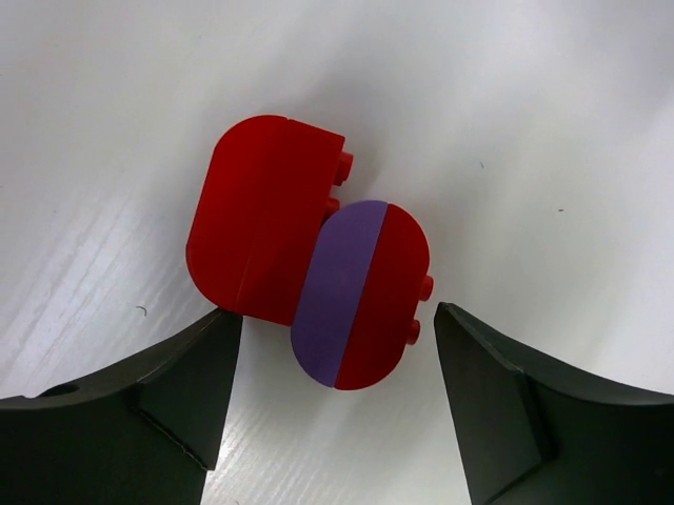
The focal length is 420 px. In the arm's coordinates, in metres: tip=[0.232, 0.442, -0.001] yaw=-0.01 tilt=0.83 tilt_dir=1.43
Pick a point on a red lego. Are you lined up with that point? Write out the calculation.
Red lego: pixel (258, 216)
Where the gripper would land if lowered vertically: (336, 317)
Error right in the image ≈ -0.026 m
Error up in the image ≈ 0.036 m
Image right, in the arm's axes = (cos(yaw), sin(yaw)) = (cos(-0.01), sin(-0.01)) = (1.000, -0.010)
Image up, in the arm's axes = (-sin(yaw), cos(yaw)) = (0.010, 1.000)
Move = error right × image right + error up × image up = -0.026 × (1.000, -0.010) + 0.036 × (0.010, 1.000) = (-0.026, 0.036) m
New position = tip + move = (0.232, 0.442) + (-0.026, 0.036) = (0.206, 0.478) m
Length of the move = √((-0.026)² + 0.036²) = 0.044 m
Lined up (within 0.02 m)? 0.044 ≥ 0.02, so no
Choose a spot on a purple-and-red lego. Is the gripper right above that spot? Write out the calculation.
Purple-and-red lego: pixel (358, 295)
Where the gripper would land if lowered vertically: (336, 317)
Error right in the image ≈ 0.005 m
Error up in the image ≈ 0.010 m
Image right, in the arm's axes = (cos(yaw), sin(yaw)) = (cos(-0.01), sin(-0.01)) = (1.000, -0.010)
Image up, in the arm's axes = (-sin(yaw), cos(yaw)) = (0.010, 1.000)
Move = error right × image right + error up × image up = 0.005 × (1.000, -0.010) + 0.010 × (0.010, 1.000) = (0.005, 0.010) m
New position = tip + move = (0.232, 0.442) + (0.005, 0.010) = (0.237, 0.452) m
Length of the move = √(0.005² + 0.010²) = 0.011 m
Lined up (within 0.02 m)? 0.011 < 0.02, so yes
